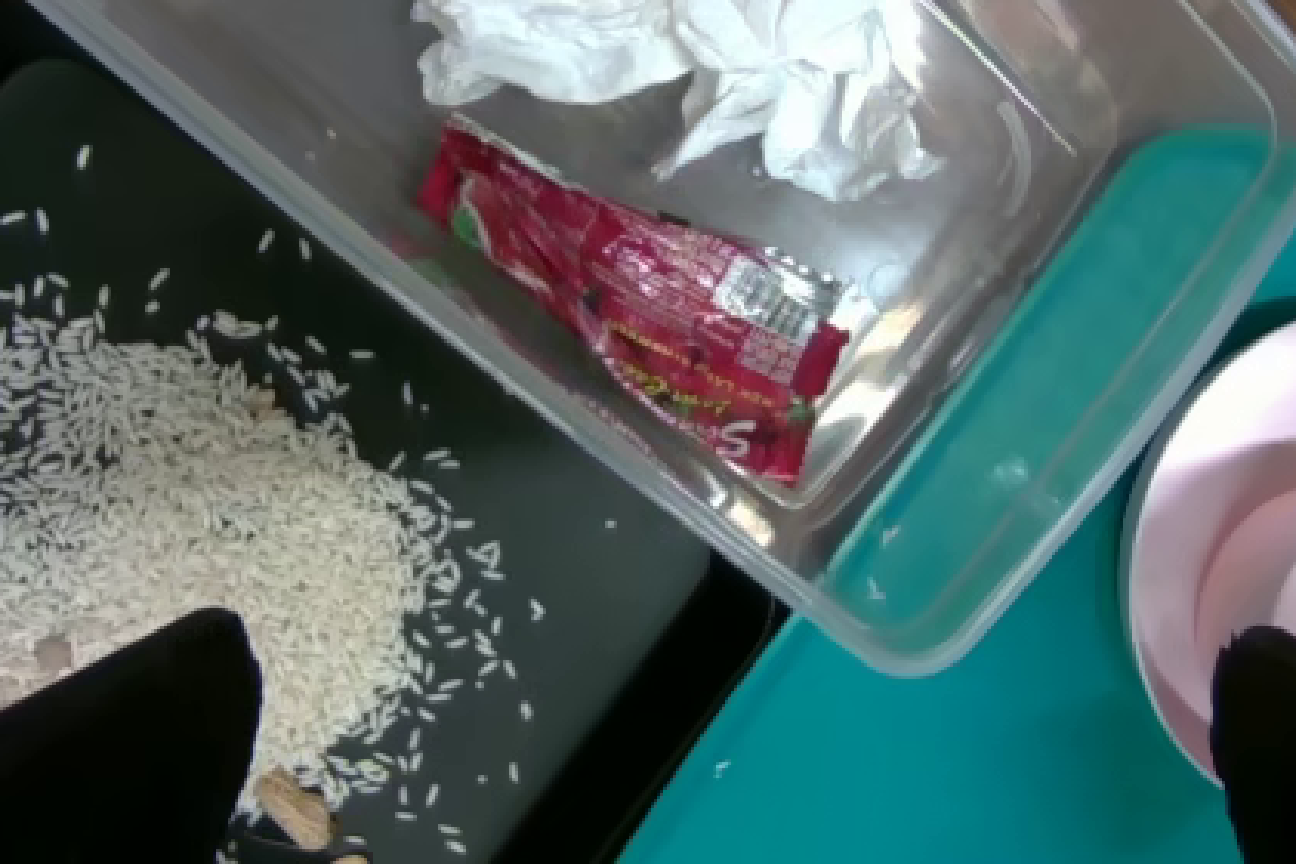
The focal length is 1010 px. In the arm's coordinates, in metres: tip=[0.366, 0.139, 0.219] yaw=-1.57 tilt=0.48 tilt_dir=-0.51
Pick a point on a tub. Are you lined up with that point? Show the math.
Tub: pixel (1201, 94)
Going straight down, the gripper lands at: (593, 439)
Gap right in the picture ~ 0.170 m
Gap up in the picture ~ 0.088 m
Picture right, in the arm's axes = (cos(yaw), sin(yaw)) = (cos(-1.57), sin(-1.57)) = (0.001, -1.000)
Picture up, in the arm's axes = (-sin(yaw), cos(yaw)) = (1.000, 0.001)
Move = gap right * picture right + gap up * picture up = 0.170 * (0.001, -1.000) + 0.088 * (1.000, 0.001) = (0.088, -0.170) m
New position = tip + move = (0.366, 0.139) + (0.088, -0.170) = (0.454, -0.031) m
Length of the move = sqrt(0.088**2 + (-0.170)**2) = 0.191 m
Lined up (within 0.02 m)? 0.191 >= 0.02, so no
